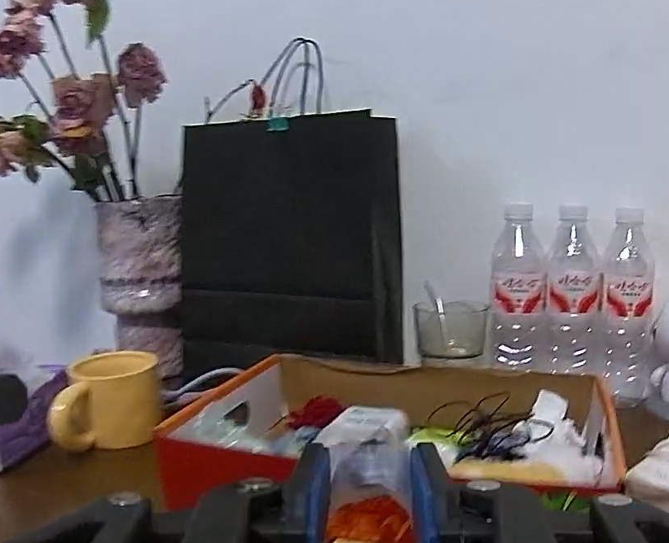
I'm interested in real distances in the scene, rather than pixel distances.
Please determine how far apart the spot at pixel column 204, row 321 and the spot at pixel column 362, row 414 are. roughly 10.9 inches
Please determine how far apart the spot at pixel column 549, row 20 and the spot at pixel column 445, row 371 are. roughly 16.6 inches
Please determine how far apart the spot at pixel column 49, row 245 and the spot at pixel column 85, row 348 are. roughly 7.4 inches
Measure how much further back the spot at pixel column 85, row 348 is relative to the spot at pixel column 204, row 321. roughly 9.4 inches
